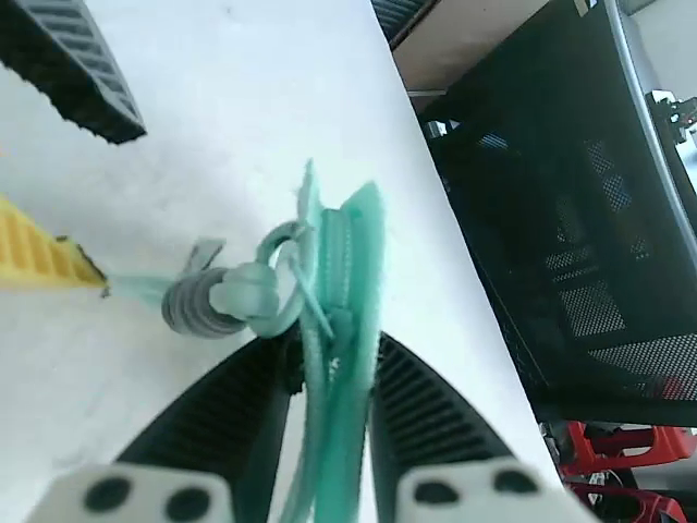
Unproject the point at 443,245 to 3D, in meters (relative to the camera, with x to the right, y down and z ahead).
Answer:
(0.088, -0.017, 0.510)

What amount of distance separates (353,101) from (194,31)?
0.166 metres

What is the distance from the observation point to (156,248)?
298 millimetres

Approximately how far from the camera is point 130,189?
0.301 m

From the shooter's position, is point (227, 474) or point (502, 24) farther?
point (502, 24)

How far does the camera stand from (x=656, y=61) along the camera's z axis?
5.505ft

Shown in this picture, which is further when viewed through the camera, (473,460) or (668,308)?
(668,308)

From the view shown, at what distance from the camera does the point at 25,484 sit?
216 mm

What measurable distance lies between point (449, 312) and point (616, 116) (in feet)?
0.783

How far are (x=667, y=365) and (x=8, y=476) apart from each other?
54.8cm

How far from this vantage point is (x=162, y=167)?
12.66 inches

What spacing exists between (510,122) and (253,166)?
0.361 meters

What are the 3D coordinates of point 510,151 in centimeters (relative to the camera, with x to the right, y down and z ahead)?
(18.4, -13.4, 59.9)

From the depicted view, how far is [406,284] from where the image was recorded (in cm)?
44.9

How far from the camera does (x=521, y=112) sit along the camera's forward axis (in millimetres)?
583

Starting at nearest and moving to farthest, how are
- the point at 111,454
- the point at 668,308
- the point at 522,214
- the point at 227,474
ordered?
the point at 227,474, the point at 111,454, the point at 668,308, the point at 522,214

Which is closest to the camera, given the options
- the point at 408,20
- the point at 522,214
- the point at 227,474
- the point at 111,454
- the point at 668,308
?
the point at 227,474

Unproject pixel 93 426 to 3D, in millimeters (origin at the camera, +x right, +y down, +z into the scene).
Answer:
(-131, 81, 242)

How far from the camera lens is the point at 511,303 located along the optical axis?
629mm

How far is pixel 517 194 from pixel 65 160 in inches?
18.80

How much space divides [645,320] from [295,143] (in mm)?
389

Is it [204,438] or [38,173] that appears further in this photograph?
[38,173]

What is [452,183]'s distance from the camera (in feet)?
2.243
